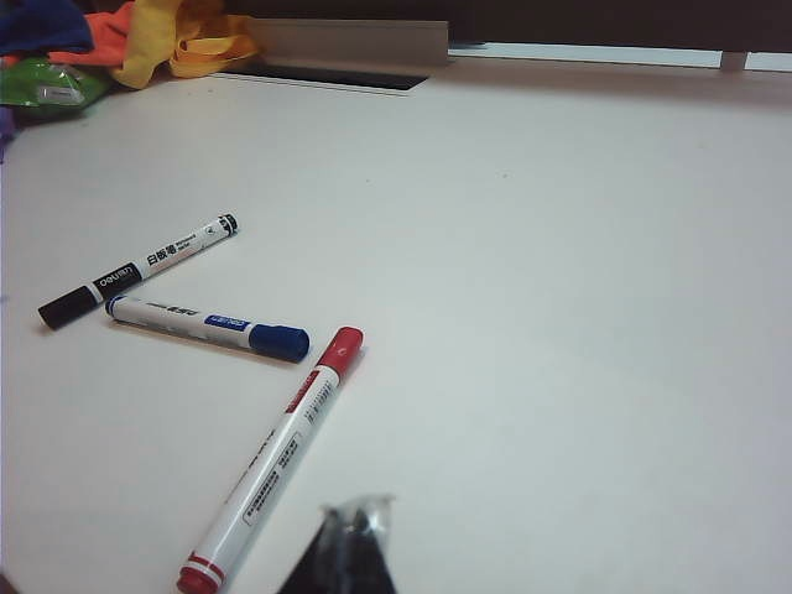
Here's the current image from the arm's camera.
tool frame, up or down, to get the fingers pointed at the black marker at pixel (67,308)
down
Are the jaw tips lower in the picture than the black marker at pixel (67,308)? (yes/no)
yes
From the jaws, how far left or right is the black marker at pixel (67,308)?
213mm left
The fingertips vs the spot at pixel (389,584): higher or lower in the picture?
higher
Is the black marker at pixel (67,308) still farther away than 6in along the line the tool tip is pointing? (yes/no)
yes
